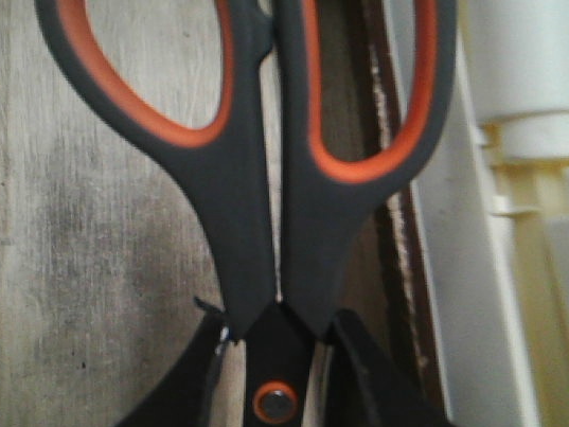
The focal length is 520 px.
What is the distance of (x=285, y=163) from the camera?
8.9cm

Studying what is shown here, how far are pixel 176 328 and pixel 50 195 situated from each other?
0.075m

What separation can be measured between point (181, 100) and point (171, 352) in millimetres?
114

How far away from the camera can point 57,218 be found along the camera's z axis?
20.5cm

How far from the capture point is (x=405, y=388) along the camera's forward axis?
0.086 metres

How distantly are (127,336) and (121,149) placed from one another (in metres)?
0.078

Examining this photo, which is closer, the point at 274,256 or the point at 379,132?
the point at 274,256

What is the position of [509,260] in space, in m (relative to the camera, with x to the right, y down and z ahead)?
(0.067, 0.014, 0.157)

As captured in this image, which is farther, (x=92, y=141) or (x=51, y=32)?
(x=92, y=141)

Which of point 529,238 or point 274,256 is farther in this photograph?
point 529,238

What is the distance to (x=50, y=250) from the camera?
0.201 meters

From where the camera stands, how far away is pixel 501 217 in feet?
0.521

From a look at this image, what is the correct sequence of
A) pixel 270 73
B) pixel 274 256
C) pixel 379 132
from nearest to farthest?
pixel 274 256 → pixel 379 132 → pixel 270 73

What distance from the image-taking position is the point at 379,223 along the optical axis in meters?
0.183

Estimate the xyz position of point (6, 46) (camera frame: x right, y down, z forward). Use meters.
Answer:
(-0.112, -0.068, 0.209)

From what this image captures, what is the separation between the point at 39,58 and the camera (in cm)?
21.4

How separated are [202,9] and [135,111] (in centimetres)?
19.7

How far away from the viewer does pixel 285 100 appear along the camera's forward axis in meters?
0.085

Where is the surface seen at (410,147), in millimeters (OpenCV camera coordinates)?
(22, -11, 91)

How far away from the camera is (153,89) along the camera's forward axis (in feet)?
0.771

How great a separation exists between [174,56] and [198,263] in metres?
0.098

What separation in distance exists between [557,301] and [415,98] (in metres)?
0.091

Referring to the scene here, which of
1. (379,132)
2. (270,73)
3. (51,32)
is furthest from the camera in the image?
(270,73)
